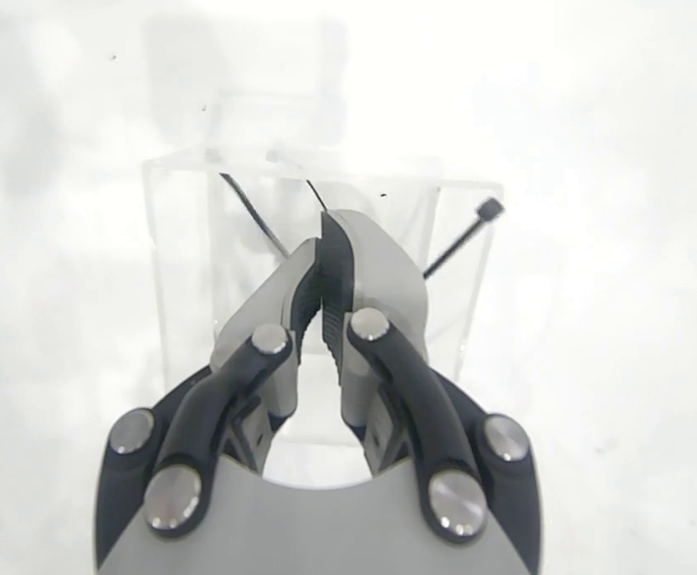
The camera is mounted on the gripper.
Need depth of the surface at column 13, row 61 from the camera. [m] ~0.107m
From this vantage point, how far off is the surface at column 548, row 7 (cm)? ~11.2cm
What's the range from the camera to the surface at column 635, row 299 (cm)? ~16.3cm
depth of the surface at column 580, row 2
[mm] ~112mm
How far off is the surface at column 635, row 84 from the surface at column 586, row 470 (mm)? ~175mm
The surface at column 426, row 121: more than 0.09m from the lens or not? Yes
